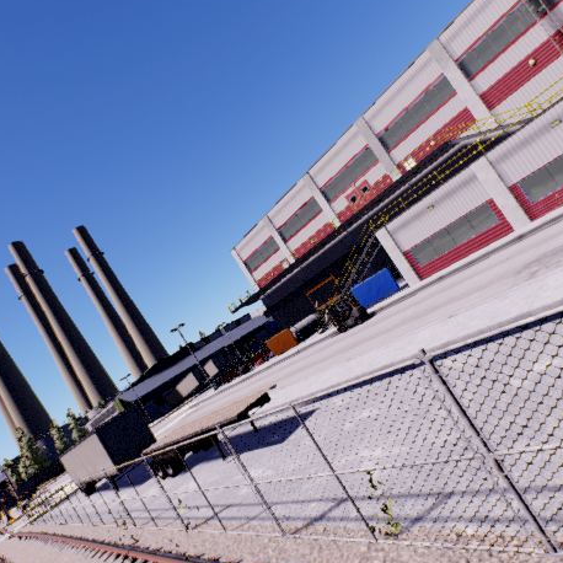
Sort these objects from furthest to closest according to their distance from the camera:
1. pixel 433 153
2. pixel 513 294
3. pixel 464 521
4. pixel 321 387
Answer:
pixel 433 153, pixel 321 387, pixel 513 294, pixel 464 521

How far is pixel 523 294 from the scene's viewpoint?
11183mm

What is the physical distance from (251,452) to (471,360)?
8337 mm

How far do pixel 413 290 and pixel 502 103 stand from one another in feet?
52.5

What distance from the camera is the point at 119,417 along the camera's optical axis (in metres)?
22.4

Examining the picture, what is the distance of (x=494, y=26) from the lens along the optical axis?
29094 millimetres

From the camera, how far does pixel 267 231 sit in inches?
1922

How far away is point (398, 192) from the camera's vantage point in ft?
122

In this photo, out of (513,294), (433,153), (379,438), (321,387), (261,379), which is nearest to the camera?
(379,438)

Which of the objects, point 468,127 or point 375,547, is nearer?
point 375,547

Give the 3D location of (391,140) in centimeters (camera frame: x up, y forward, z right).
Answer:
(1254, 3615, 980)

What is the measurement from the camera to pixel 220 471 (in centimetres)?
1407

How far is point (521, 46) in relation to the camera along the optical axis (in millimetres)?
28521

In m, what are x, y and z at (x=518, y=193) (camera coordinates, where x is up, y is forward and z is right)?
(5.23, 24.36, 14.20)

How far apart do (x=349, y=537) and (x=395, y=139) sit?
3573 centimetres

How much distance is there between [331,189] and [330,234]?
532 centimetres

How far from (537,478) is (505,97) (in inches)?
1290

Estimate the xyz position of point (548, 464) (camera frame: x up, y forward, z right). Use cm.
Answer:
(-220, 472, 319)

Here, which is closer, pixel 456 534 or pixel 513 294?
pixel 456 534

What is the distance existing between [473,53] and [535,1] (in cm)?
424

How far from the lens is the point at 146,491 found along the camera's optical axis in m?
18.8

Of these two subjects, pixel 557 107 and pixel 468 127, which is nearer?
pixel 557 107

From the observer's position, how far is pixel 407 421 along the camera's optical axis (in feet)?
29.2
